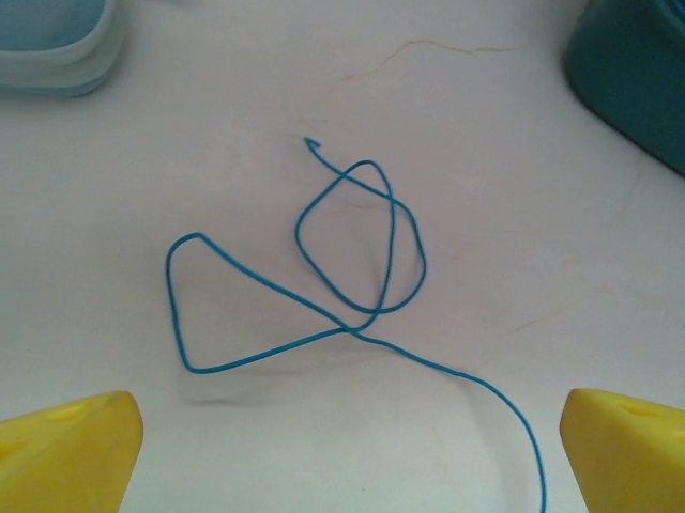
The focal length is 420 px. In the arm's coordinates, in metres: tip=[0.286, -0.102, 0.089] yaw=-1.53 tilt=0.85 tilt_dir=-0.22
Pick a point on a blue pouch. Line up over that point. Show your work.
Blue pouch: at (60, 45)
Spot straight below the gripper: (297, 414)
Offset right in the picture ≈ -0.096 m
Offset up in the picture ≈ 0.125 m
Picture right, in the arm's axes = (cos(yaw), sin(yaw)) = (cos(-1.53), sin(-1.53)) = (0.041, -0.999)
Picture up, in the arm's axes = (-sin(yaw), cos(yaw)) = (0.999, 0.041)
Move = offset right × picture right + offset up × picture up = -0.096 × (0.041, -0.999) + 0.125 × (0.999, 0.041) = (0.121, 0.101) m
New position = tip + move = (0.286, -0.102) + (0.121, 0.101) = (0.407, -0.001) m
Distance to move = √(0.121² + 0.101²) = 0.158 m
Lined up to begin with (within 0.02 m)? 0.158 ≥ 0.02, so no
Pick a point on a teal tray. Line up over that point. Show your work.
Teal tray: at (624, 58)
Spot straight below the gripper: (297, 414)
Offset right in the picture ≈ 0.158 m
Offset up in the picture ≈ 0.171 m
Picture right, in the arm's axes = (cos(yaw), sin(yaw)) = (cos(-1.53), sin(-1.53)) = (0.041, -0.999)
Picture up, in the arm's axes = (-sin(yaw), cos(yaw)) = (0.999, 0.041)
Move = offset right × picture right + offset up × picture up = 0.158 × (0.041, -0.999) + 0.171 × (0.999, 0.041) = (0.177, -0.151) m
New position = tip + move = (0.286, -0.102) + (0.177, -0.151) = (0.463, -0.253) m
Distance to move = √(0.177² + (-0.151)²) = 0.233 m
Lined up to begin with (within 0.02 m)? 0.233 ≥ 0.02, so no
